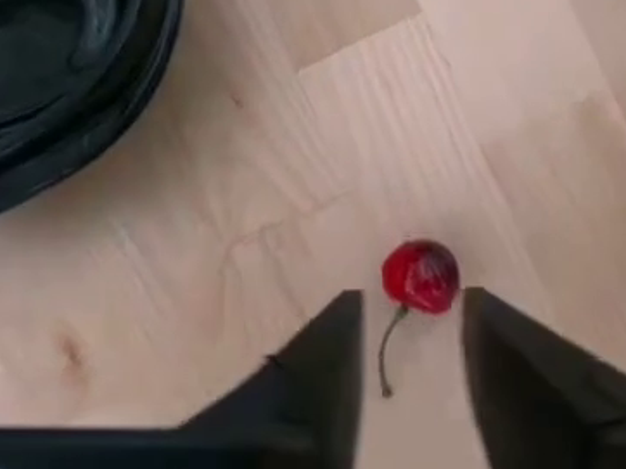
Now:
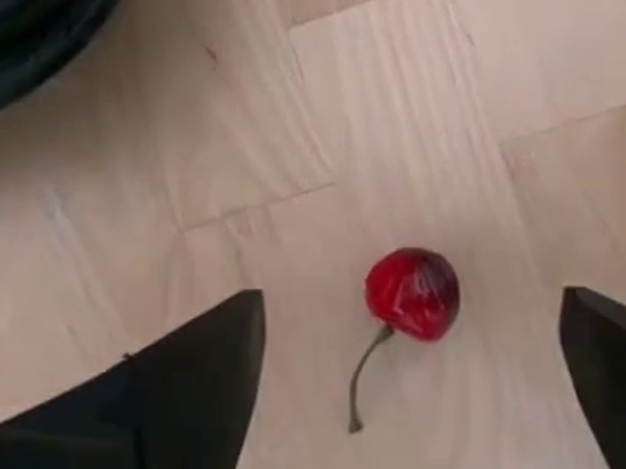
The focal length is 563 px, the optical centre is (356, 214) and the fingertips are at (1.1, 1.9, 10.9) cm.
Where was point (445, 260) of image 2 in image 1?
[444, 246]
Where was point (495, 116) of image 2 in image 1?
[474, 123]
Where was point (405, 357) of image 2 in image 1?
[420, 329]
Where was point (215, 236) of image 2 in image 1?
[255, 248]
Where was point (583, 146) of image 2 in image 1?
[551, 141]
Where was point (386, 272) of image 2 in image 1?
[397, 262]
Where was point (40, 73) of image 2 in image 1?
[107, 140]
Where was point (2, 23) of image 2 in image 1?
[79, 105]
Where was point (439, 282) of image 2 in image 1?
[440, 265]
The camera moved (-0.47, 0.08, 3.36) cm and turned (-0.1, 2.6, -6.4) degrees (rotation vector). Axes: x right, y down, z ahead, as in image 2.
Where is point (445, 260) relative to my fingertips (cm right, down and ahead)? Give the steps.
Match in image 1: (444, 246)
Lens distortion: small
With the camera's turn undone = (444, 246) rotated by (0.1, -2.6, 6.4) degrees = (414, 253)
Shift in x = 414 - 445 = -31 px
Pixels from centre = 414 - 356 = 58 px
Depth = (focal length * move right - pixels from centre * move ahead) / shift = (563 * (-0.47) - 58 * 3.36) / (-31) = (-264.61 - 194.88) / (-31) = -459.49 / (-31) = 14.8 cm
Right of the camera = (x - centre x) * depth / focal length = (445 - 356) * 14.8 / 563 = 2.3 cm
Down from the camera = (y - centre y) * depth / focal length = (260 - 214) * 14.8 / 563 = 1.2 cm
Offset = (right, down, depth) - fingertips = (2.3, 1.2, 14.8) - (1.1, 1.9, 10.9) = (1.2, -0.7, 3.9) cm
Between the fingers? no
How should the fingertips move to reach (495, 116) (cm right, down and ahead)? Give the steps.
Match in image 1: (474, 123)
Lens distortion: small
With the camera's turn undone = (474, 123) rotated by (0.1, -2.6, 6.4) degrees = (457, 135)
Shift in x = 457 - 495 = -38 px
Pixels from centre = 457 - 356 = 101 px
Depth = (focal length * move right - pixels from centre * move ahead) / shift = (563 * (-0.47) - 101 * 3.36) / (-38) = (-264.61 - 339.36) / (-38) = -603.97 / (-38) = 15.9 cm
Right of the camera = (x - centre x) * depth / focal length = (495 - 356) * 15.9 / 563 = 3.9 cm
Down from the camera = (y - centre y) * depth / focal length = (116 - 214) * 15.9 / 563 = -2.8 cm
Offset = (right, down, depth) - fingertips = (3.9, -2.8, 15.9) - (1.1, 1.9, 10.9) = (2.8, -4.7, 5.0) cm
Between the fingers? no
